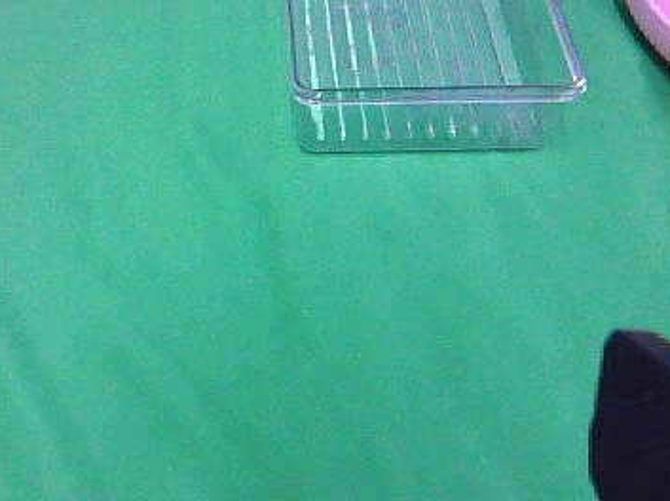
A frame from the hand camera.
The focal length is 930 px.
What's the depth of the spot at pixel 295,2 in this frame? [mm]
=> 512 mm.
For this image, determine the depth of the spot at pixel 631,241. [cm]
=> 44.8 cm.
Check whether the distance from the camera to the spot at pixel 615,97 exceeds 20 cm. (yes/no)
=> Yes.
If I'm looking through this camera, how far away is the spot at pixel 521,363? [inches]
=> 16.1 in.
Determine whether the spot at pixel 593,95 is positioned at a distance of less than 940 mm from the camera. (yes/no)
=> Yes.
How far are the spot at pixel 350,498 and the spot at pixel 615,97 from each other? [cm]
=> 25.6 cm.
